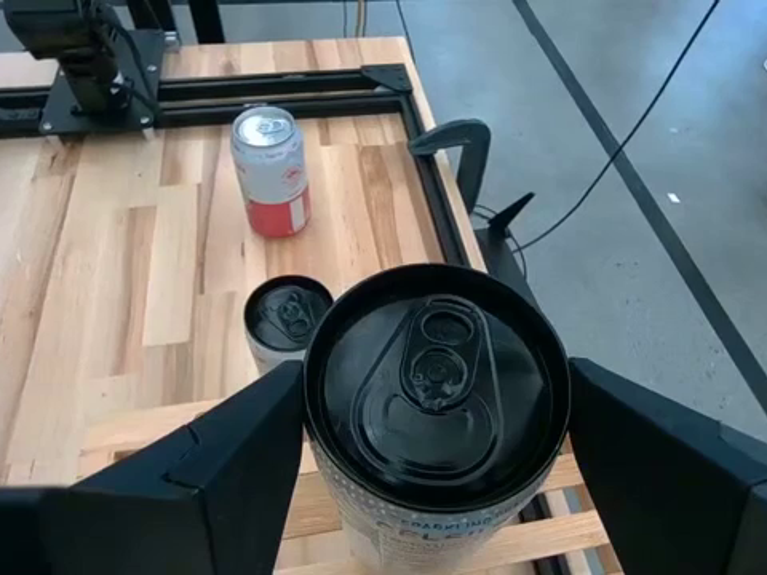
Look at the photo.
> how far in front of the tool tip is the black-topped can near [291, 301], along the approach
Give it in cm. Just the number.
20.1
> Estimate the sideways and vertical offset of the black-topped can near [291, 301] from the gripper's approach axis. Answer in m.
0.073 to the left and 0.063 down
